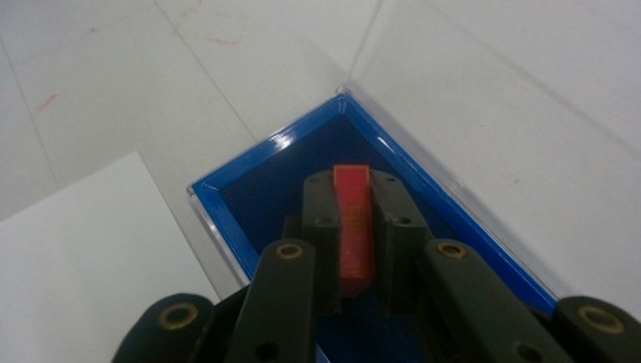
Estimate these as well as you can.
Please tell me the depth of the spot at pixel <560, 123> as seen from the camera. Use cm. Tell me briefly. Somewhere near 16.5 cm.
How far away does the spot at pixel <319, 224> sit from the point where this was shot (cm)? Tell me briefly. Its depth is about 7.8 cm.
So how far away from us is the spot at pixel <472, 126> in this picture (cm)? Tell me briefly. Roughly 16.5 cm from the viewpoint.
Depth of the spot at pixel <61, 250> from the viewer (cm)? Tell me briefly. The spot at pixel <61, 250> sits about 14.4 cm away.
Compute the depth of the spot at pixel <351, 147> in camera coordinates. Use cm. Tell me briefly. That's 14.5 cm.
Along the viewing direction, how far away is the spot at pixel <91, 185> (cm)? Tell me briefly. The spot at pixel <91, 185> sits about 15.7 cm away.
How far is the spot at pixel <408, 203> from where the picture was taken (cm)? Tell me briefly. Close to 8.5 cm.
